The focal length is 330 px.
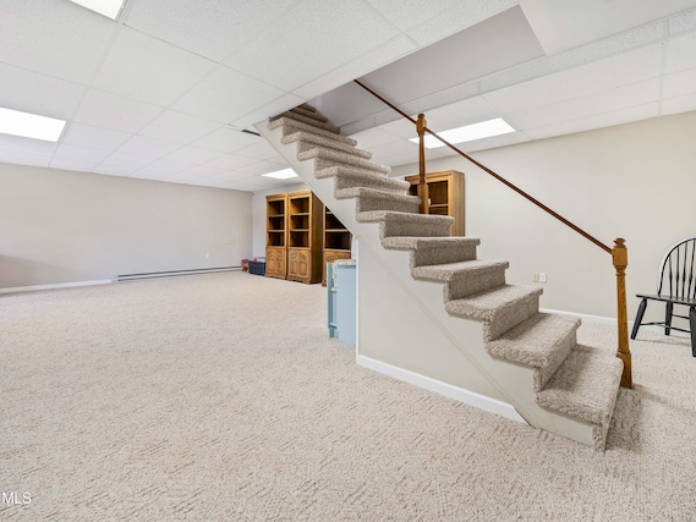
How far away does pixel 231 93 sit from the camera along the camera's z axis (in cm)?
286

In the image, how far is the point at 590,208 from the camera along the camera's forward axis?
12.2 feet

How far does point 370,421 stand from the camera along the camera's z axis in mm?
1752

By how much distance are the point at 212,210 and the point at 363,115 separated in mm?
5855

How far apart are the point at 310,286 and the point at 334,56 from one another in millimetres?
4724

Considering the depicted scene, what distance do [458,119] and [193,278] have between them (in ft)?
21.6

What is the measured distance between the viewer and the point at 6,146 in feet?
15.4

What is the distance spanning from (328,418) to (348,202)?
1514 mm

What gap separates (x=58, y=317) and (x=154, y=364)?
254 cm

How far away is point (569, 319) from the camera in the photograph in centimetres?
230

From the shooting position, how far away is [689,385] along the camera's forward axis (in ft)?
6.86

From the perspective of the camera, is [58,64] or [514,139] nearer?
[58,64]

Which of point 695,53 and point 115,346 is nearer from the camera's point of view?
point 695,53

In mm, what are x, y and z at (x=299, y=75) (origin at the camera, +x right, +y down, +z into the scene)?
(-372, -1433, 2522)

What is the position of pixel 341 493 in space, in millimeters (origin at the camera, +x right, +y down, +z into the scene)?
(-21, 896, 1257)

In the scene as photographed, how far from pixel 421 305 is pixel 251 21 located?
78.8 inches

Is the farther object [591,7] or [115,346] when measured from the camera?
[115,346]

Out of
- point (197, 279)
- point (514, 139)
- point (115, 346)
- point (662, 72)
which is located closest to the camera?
point (662, 72)

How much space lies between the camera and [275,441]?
1585 mm

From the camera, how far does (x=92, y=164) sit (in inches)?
230

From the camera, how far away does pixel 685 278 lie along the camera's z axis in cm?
314

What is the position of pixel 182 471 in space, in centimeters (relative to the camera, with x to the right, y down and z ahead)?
(-69, 88, 139)

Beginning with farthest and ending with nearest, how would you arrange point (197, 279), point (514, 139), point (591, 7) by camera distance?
point (197, 279)
point (514, 139)
point (591, 7)
